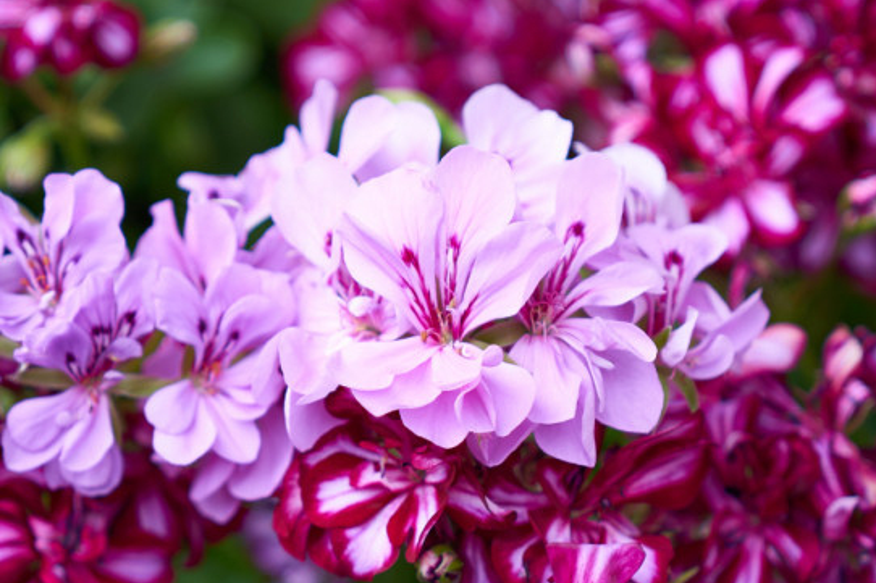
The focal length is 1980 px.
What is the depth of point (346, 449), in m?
0.311
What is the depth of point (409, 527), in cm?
30.2
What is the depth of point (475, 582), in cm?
31.0
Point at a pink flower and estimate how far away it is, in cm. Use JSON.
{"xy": [446, 293], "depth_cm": 30.2}
